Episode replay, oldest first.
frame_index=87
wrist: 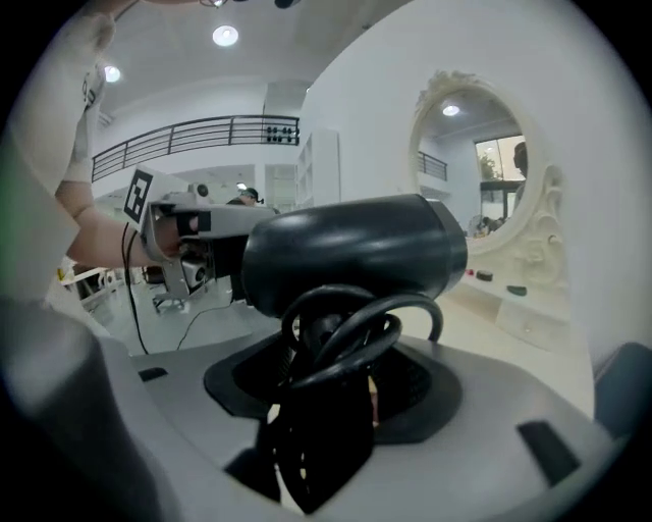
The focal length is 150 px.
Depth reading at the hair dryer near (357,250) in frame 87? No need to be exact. 9 cm
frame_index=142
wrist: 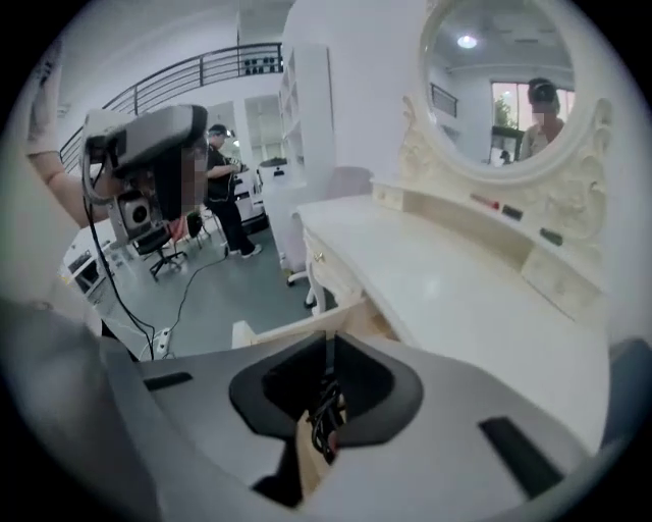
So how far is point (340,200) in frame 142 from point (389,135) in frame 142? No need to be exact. 38 cm
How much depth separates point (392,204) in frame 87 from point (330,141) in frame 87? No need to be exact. 114 cm
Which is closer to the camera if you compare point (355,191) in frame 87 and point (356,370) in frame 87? point (356,370) in frame 87
